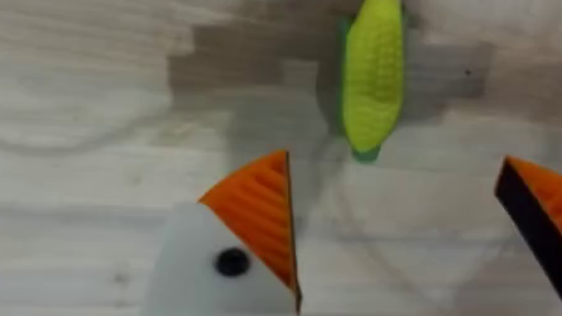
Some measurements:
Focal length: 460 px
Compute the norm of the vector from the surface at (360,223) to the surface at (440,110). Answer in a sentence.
Going straight from the surface at (360,223) to the surface at (440,110) covers 0.097 meters.

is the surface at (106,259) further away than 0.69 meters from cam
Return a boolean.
False

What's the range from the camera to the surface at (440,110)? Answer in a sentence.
In this image, the depth of the surface at (440,110) is roughly 0.285 meters.

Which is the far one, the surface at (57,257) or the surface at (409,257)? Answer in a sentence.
Of the surface at (57,257) and the surface at (409,257), the one farther from the camera is the surface at (409,257).

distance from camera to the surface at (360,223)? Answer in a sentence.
From where the picture was taken, the surface at (360,223) is about 0.327 meters away.

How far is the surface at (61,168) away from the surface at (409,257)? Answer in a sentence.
The distance from the surface at (61,168) to the surface at (409,257) is 0.253 meters.

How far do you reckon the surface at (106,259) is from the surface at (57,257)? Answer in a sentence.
The distance of the surface at (106,259) from the surface at (57,257) is about 0.030 meters.

